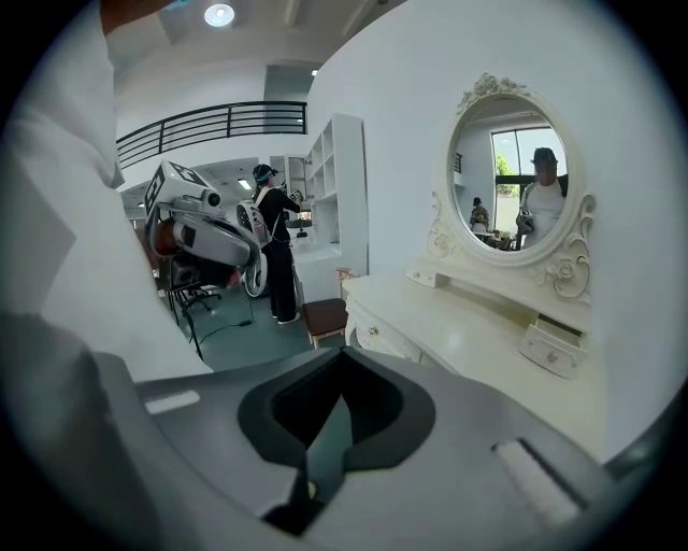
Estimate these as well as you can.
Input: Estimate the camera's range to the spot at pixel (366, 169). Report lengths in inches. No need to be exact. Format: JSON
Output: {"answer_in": 46}
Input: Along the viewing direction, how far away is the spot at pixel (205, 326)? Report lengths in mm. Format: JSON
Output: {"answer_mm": 1514}
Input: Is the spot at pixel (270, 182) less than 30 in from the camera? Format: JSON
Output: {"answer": false}
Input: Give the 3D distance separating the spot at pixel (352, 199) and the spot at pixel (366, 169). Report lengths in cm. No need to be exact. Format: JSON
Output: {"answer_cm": 28}
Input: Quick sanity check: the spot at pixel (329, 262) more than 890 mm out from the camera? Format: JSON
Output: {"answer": true}
